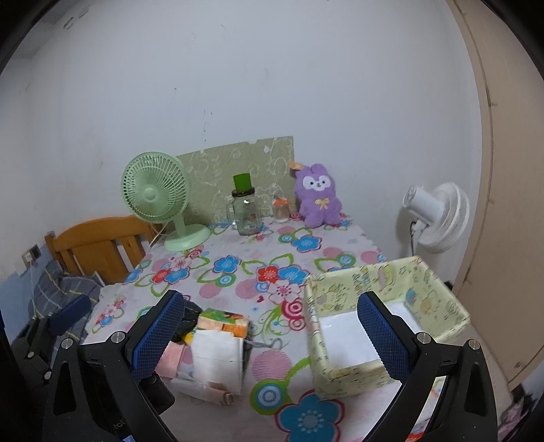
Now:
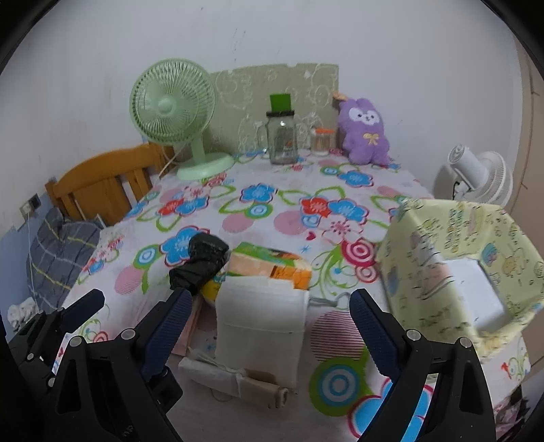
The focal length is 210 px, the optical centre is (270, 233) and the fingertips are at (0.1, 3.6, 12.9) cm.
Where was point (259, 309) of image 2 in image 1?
[213, 347]
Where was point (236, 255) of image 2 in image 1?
[200, 317]
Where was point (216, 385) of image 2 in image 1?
[192, 393]
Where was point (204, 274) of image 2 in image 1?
[185, 328]
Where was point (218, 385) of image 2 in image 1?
[193, 393]
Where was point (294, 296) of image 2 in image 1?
[232, 340]
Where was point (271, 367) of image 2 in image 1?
[223, 380]
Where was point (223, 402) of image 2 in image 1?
[198, 404]
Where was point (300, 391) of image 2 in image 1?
[244, 398]
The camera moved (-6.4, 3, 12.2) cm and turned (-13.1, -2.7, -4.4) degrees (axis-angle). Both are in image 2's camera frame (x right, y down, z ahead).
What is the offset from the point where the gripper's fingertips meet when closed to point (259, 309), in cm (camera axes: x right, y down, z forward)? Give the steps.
Match in image 1: (213, 347)
Lens distortion: too large to triangulate
Estimated depth ≈ 15.2 cm
Right of the camera ≈ -0.8 cm
Down from the camera ≈ 5.8 cm
Offset = (right, down, depth) - fingertips = (-0.8, 5.8, 15.2) - (0.1, 3.6, 12.9) = (-0.9, 2.2, 2.3) cm
If I closed now, would that point be between the fingertips? no
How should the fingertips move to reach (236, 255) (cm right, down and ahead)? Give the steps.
Match in image 1: (200, 317)
Lens distortion: too large to triangulate
Estimated depth ≈ 17.9 cm
Right of the camera = (x - centre x) × depth / focal length = (236 - 270) × 17.9 / 210 = -2.9 cm
Down from the camera = (y - centre y) × depth / focal length = (255 - 233) × 17.9 / 210 = 1.9 cm
Offset = (right, down, depth) - fingertips = (-2.9, 1.9, 17.9) - (0.1, 3.6, 12.9) = (-3.0, -1.7, 5.0) cm
If I closed now, would that point be between the fingertips? no
